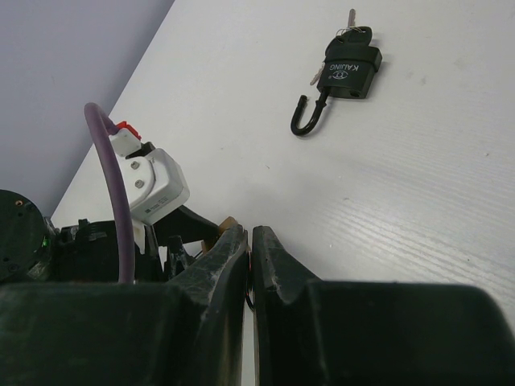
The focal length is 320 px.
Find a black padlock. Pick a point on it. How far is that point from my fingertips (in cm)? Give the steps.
Where the fingertips would meet: at (250, 230), depth ≈ 14.9 cm
Black padlock: at (352, 62), depth ≈ 32.1 cm
Forward = object depth − fingertip depth = 32.1 − 14.9 = 17.2 cm
Right of the fingertips ≈ 10.2 cm
Down from the fingertips ≈ -15.0 cm
Distance = √(forward² + right² + down²) = √(17.2² + 10.2² + (-15.0)²) = 25.0 cm
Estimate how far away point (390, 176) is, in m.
0.28
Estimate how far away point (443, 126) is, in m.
0.27
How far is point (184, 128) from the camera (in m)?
0.51
